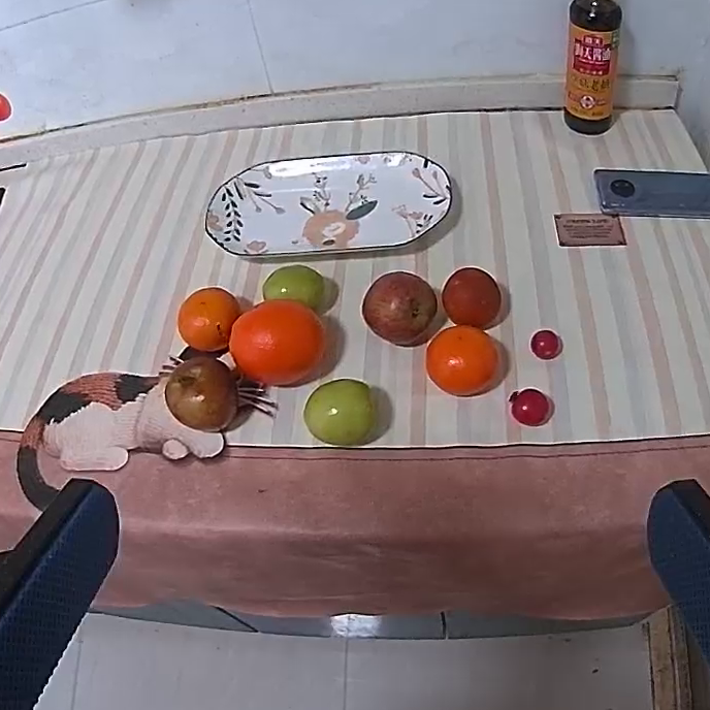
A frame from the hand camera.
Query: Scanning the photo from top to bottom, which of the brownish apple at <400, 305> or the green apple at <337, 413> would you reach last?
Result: the green apple
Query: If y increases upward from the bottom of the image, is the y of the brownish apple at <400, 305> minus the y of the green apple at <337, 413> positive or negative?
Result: positive
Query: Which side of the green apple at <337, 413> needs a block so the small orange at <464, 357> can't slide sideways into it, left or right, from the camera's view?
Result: right
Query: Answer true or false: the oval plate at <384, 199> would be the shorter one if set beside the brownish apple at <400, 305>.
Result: false
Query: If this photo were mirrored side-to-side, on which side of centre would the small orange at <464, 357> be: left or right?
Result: left
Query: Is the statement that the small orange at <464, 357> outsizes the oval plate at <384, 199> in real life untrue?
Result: yes
